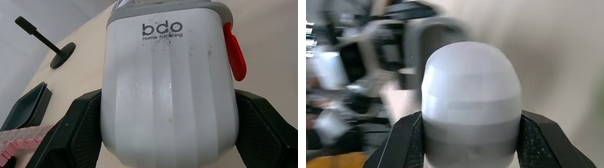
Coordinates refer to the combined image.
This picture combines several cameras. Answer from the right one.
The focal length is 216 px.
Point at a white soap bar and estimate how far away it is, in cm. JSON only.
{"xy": [469, 101], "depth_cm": 7.8}
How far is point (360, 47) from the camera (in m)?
0.191
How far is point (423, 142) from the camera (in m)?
0.088
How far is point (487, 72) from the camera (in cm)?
8.1
